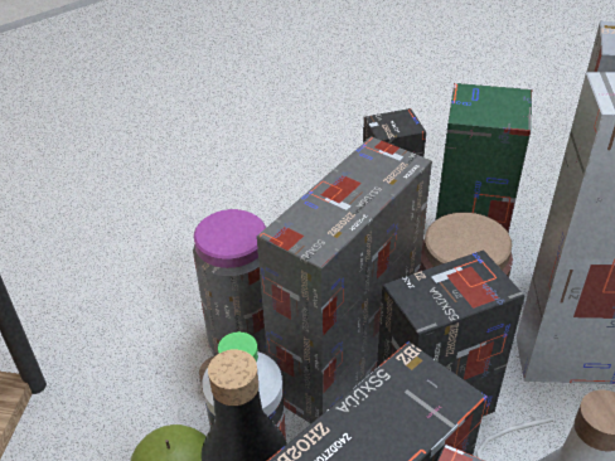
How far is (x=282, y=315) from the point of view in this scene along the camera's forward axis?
62.8 cm

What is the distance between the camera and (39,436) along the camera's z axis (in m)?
0.70

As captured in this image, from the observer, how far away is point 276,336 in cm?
65.4

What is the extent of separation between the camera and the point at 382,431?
1.466ft

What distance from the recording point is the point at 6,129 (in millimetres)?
1070

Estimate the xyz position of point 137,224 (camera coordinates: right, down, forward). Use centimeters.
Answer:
(-20.1, -0.6, 91.5)

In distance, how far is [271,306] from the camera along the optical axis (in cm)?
63.1

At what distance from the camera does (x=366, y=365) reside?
722 millimetres

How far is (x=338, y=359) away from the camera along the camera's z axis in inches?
25.91

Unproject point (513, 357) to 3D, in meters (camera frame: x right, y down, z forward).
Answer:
(0.199, 0.123, 0.760)

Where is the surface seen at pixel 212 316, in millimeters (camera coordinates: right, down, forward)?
(-88, 80, 713)

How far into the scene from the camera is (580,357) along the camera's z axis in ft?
2.33

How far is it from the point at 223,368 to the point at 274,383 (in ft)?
0.50
